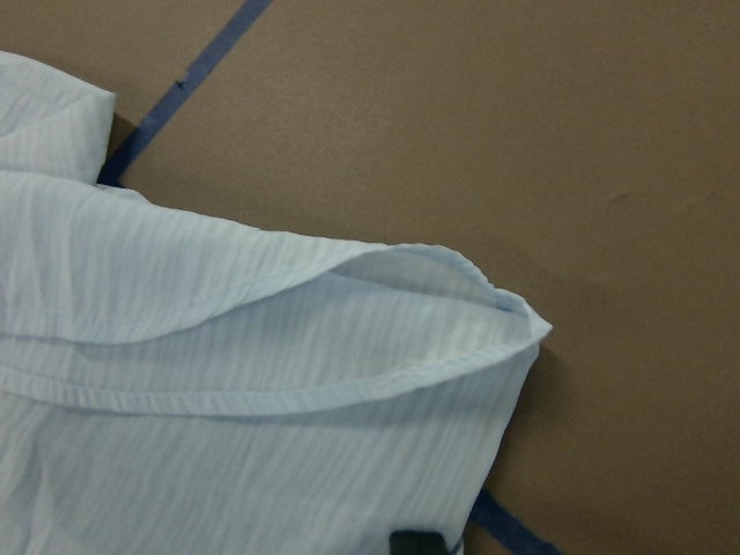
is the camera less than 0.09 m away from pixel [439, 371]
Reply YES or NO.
NO

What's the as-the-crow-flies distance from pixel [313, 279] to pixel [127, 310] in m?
0.063 m

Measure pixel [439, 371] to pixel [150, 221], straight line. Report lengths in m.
0.105 m

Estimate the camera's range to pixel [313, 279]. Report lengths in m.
0.168 m

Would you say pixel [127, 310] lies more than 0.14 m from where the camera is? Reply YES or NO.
YES

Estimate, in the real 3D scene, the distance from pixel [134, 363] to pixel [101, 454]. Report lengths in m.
0.031 m

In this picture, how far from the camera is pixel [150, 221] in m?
0.175 m

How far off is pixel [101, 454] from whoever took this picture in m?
0.176 m

